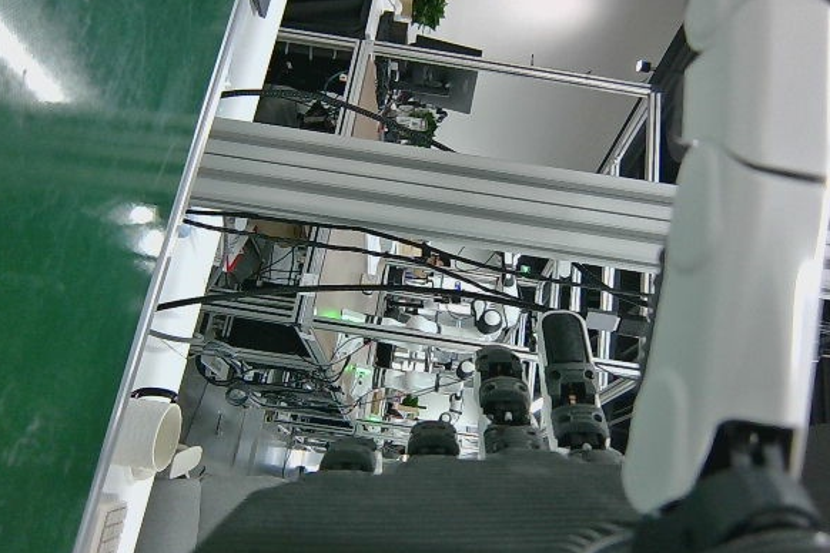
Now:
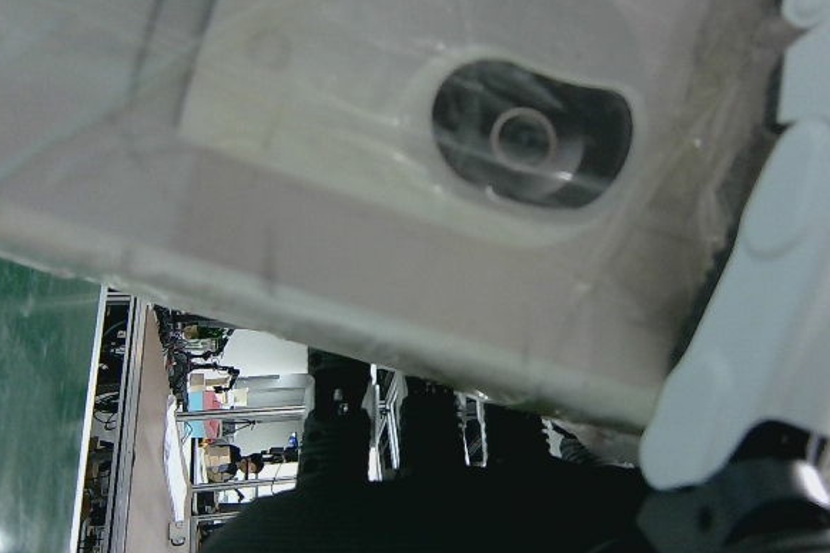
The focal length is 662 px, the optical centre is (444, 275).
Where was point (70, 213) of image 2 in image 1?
out of view
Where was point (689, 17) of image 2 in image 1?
out of view
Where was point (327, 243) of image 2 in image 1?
out of view
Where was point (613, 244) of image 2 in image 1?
out of view
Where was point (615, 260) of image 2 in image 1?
out of view
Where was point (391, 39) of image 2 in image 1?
out of view
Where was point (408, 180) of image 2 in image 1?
out of view
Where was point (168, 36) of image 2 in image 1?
out of view
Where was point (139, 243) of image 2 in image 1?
out of view
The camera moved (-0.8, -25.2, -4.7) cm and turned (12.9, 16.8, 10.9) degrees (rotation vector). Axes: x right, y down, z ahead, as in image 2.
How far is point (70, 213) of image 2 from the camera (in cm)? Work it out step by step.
Match in image 1: out of view, so can't triangulate
Depth by eye ≈ 11.0 cm
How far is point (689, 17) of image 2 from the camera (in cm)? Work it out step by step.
Match in image 1: out of view, so can't triangulate
Depth by eye ≈ 12.4 cm
